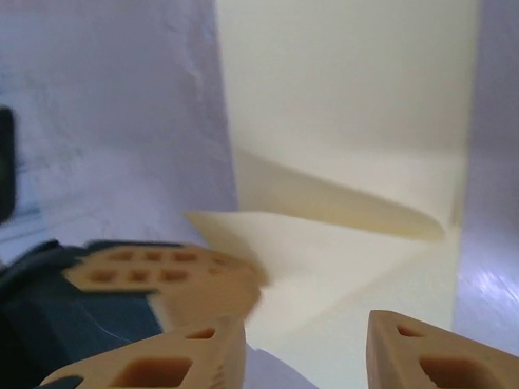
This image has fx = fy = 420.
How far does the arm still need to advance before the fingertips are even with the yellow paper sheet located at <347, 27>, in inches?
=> 2.2 in.
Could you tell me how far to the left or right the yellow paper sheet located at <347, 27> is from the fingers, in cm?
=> Right 1.1 cm.
